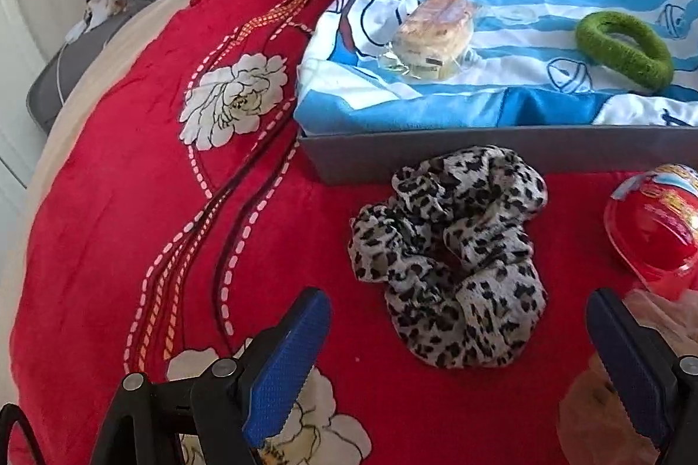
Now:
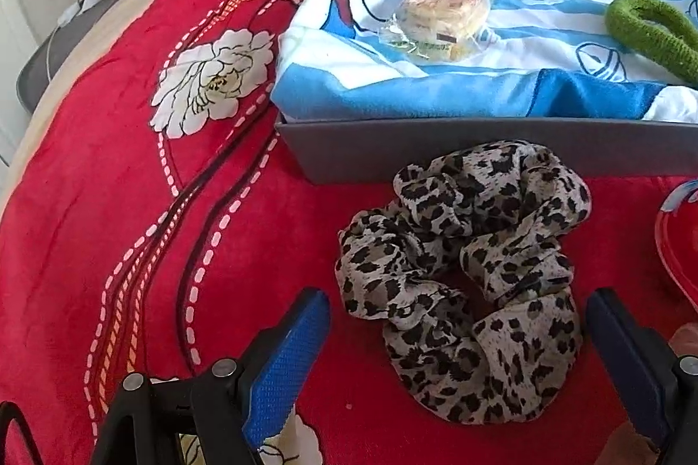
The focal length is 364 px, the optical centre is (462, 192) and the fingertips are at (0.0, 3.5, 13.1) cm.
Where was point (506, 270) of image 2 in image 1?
[478, 244]
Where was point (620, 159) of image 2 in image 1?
[578, 158]
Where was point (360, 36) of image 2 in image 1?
[361, 61]
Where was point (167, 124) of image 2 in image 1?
[196, 138]
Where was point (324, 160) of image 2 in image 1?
[337, 165]
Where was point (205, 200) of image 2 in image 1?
[236, 200]
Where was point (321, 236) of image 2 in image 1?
[336, 223]
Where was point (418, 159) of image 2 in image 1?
[411, 163]
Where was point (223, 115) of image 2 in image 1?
[247, 130]
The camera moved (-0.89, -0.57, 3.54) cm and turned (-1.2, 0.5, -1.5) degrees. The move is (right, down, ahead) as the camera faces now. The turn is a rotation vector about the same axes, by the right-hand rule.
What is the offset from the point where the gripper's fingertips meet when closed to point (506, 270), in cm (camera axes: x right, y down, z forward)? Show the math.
In image 1: (478, 244)
Lens distortion: small
With the camera's turn undone = (478, 244) rotated by (1.2, -0.5, 1.5) degrees = (474, 237)
Parallax in y = 237 − 270 = -33 px
Pixels from centre = 237 − 192 = 45 px
Depth = (focal length × move down − pixels from centre × move ahead) ÷ parallax = (364 × (-0.57) − 45 × 3.54) ÷ (-33) = (-207.48 − 159.3) ÷ (-33) = -366.78 ÷ (-33) = 11.1 cm
Right of the camera = (x − centre x) × depth ÷ focal length = (506 − 462) × 11.1 ÷ 364 = 1.3 cm
Down from the camera = (y − centre y) × depth ÷ focal length = (270 − 192) × 11.1 ÷ 364 = 2.4 cm
From the fingertips = (right, down, depth) − fingertips = (1.3, 2.4, 11.1) − (0.0, 3.5, 13.1) = (1.3, -1.1, -2.0) cm
Between the fingers? maybe
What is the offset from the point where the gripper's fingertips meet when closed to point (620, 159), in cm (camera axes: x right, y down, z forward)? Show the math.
In image 1: (578, 158)
Lens distortion: too large to triangulate
Depth ≈ 14.2 cm
Right of the camera ≈ 6.6 cm
Down from the camera ≈ -1.3 cm
From the fingertips = (right, down, depth) − fingertips = (6.6, -1.3, 14.2) − (0.0, 3.5, 13.1) = (6.6, -4.8, 1.1) cm
Between the fingers? no
